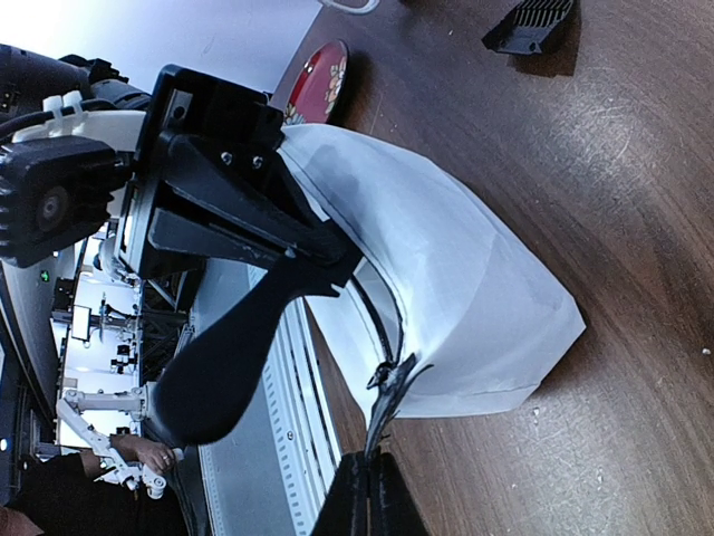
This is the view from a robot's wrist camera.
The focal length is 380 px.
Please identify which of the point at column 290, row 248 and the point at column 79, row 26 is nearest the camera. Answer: point at column 290, row 248
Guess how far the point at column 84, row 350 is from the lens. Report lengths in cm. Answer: 284.3
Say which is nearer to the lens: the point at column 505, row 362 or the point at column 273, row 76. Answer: point at column 505, row 362
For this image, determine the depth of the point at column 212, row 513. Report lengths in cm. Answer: 60.3
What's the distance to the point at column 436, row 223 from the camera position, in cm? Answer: 13.4
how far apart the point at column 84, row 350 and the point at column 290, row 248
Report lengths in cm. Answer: 383.7
